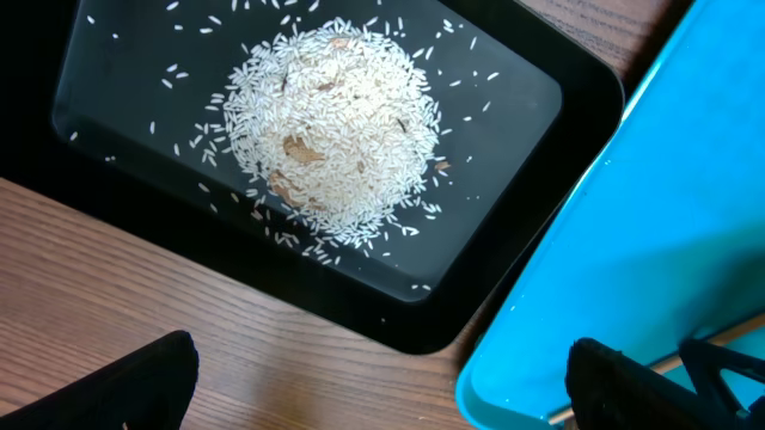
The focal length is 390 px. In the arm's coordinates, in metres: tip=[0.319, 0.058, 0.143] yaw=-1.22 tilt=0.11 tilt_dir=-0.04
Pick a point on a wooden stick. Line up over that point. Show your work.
Wooden stick: pixel (671, 366)
Where the gripper would land: (373, 189)
Gap right in the picture ≈ 0.226 m
Gap up in the picture ≈ -0.144 m
Picture right, in the arm's axes = (cos(yaw), sin(yaw)) = (cos(-1.22), sin(-1.22)) = (0.344, -0.939)
Picture up, in the arm's axes = (-sin(yaw), cos(yaw)) = (0.939, 0.344)
Move = gap right · picture right + gap up · picture up = 0.226 · (0.344, -0.939) + (-0.144) · (0.939, 0.344) = (-0.057, -0.262) m
Target = tip + move = (0.319, 0.058) + (-0.057, -0.262) = (0.262, -0.204) m
Distance to move = √((-0.057)² + (-0.262)²) = 0.268 m
Lined up to begin with (within 0.02 m)? 0.268 ≥ 0.02, so no
